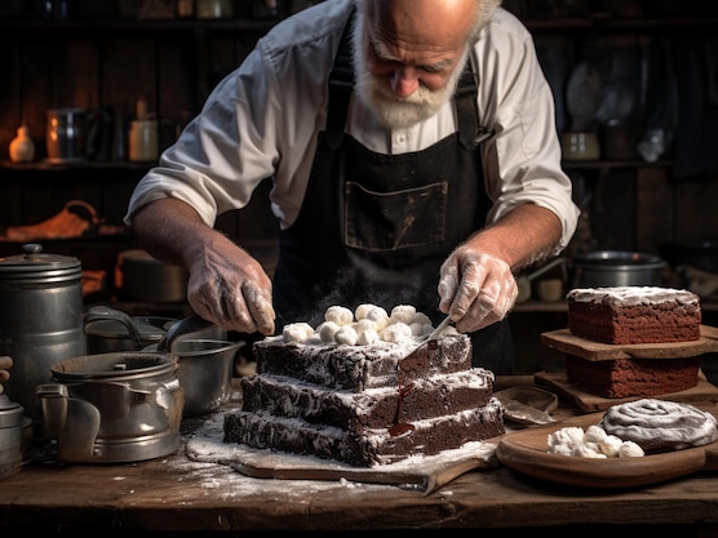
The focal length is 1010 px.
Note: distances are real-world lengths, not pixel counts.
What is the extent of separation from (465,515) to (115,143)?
5326mm

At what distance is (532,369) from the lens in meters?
7.14

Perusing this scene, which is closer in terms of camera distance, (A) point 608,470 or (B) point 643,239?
(A) point 608,470

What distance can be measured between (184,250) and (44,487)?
89 cm

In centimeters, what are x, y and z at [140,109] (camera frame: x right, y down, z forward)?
(-148, -108, 686)

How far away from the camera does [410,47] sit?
9.94 ft

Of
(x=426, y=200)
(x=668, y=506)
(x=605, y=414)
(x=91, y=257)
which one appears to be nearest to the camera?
(x=668, y=506)

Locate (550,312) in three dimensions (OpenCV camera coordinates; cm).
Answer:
(120, 27, 632)

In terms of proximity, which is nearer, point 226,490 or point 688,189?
point 226,490

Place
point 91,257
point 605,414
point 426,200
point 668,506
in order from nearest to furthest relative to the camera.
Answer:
point 668,506, point 605,414, point 426,200, point 91,257

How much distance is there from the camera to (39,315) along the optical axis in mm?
2758

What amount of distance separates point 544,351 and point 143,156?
3064mm

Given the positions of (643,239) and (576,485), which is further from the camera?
(643,239)

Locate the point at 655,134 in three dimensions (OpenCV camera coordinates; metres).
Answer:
(2.00, -0.91, 6.82)

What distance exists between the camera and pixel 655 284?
5.35 meters

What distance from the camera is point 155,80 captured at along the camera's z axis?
7214 millimetres

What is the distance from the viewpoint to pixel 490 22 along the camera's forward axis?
141 inches

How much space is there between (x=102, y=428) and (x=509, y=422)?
1123 millimetres

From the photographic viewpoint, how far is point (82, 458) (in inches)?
99.1

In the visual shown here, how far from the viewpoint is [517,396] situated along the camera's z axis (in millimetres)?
3133

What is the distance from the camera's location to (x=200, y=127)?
363cm

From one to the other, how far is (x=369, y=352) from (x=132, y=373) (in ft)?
1.92

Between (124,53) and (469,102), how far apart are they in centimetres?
427
